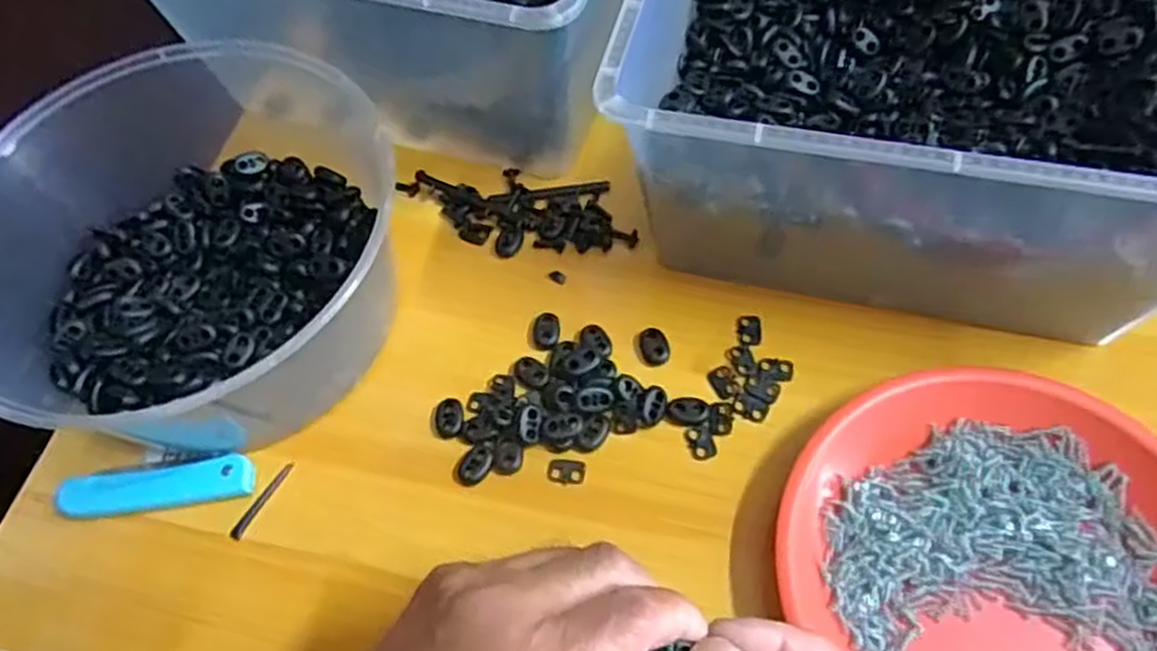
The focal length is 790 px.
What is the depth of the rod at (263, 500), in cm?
40.5
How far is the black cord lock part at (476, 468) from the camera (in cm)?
40.5
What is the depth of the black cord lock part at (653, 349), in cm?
43.1
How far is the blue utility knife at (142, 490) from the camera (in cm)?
40.7
